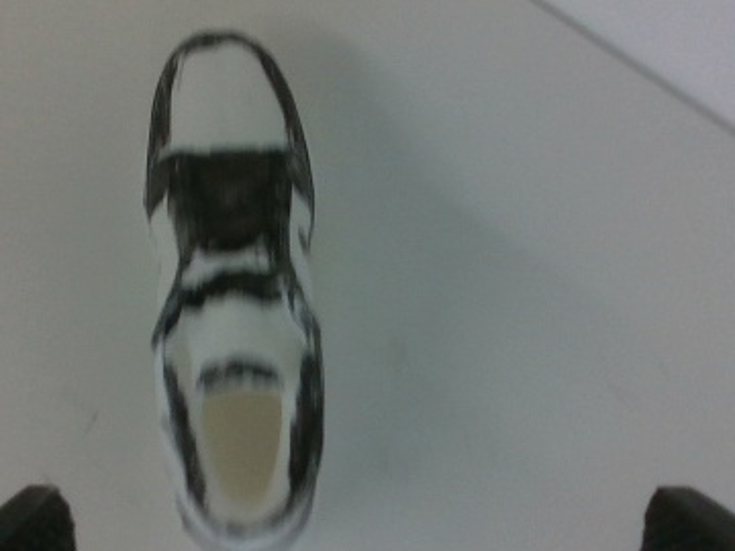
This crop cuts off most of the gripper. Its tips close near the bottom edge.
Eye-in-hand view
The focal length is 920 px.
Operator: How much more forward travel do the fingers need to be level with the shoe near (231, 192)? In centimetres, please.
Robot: Close to 15.7 centimetres.
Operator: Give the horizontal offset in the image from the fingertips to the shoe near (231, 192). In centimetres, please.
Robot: 3.0 centimetres to the left, roughly.
